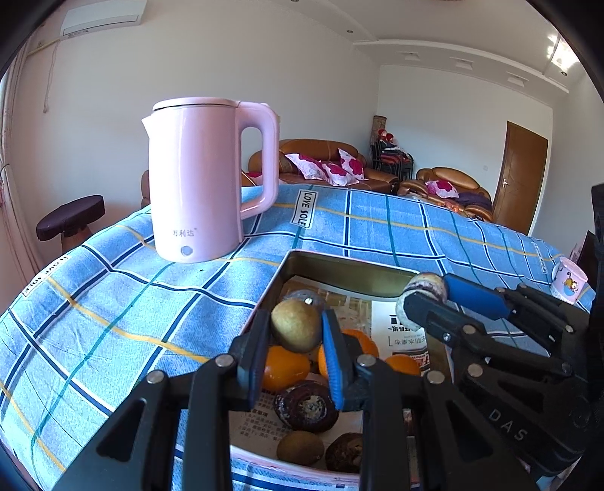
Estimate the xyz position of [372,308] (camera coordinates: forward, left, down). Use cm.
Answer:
(23.5, -8.3, 5.4)

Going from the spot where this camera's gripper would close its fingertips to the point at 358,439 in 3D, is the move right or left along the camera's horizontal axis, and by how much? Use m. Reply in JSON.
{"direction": "right", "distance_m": 0.036}

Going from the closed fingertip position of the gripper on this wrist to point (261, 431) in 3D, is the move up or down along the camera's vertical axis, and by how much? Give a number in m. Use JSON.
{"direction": "down", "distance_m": 0.080}

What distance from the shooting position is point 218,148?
0.252 meters

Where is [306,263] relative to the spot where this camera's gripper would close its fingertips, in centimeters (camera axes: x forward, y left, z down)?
(12.5, -1.2, -2.9)

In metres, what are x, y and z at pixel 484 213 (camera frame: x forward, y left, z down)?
(2.390, -2.657, -0.624)

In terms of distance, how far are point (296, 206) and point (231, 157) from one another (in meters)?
0.165

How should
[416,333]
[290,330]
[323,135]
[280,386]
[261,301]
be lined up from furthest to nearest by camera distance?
[323,135] → [416,333] → [261,301] → [280,386] → [290,330]

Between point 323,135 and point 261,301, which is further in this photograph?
point 323,135

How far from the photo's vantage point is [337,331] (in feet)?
0.324

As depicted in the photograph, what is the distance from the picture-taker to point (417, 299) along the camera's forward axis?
119 millimetres

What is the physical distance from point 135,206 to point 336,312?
7.040 feet

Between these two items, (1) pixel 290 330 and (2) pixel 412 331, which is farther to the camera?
(2) pixel 412 331

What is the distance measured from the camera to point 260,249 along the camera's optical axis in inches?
12.86

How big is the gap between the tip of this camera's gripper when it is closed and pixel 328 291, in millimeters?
129

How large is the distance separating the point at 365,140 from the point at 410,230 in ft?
13.797

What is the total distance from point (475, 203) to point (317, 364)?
12.097 feet

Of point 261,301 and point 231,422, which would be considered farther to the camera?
point 261,301

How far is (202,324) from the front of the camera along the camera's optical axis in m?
0.192

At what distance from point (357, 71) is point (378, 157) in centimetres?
165.4

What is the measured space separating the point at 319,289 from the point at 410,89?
482.1 centimetres

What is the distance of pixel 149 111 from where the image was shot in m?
1.404

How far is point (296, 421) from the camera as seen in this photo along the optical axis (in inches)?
4.54

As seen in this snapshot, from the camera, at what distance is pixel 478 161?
9.118 feet

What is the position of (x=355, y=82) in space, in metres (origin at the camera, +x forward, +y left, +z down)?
(3.019, -1.041, -3.031)

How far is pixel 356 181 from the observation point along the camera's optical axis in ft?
8.806

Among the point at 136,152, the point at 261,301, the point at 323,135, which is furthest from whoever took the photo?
the point at 323,135
